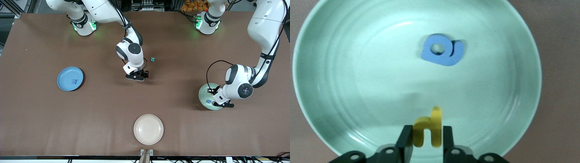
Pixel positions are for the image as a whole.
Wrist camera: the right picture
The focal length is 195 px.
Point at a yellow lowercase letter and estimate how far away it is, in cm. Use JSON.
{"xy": [436, 127], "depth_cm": 15.3}
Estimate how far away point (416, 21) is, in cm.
15.8
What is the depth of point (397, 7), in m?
0.152
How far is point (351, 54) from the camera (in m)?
0.167
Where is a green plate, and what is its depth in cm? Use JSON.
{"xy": [322, 97], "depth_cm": 17.2}
